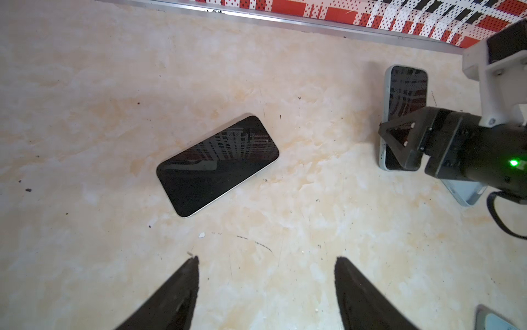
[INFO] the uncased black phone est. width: 69 millimetres
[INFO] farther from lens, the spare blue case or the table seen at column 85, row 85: the spare blue case
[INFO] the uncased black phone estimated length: 145 millimetres
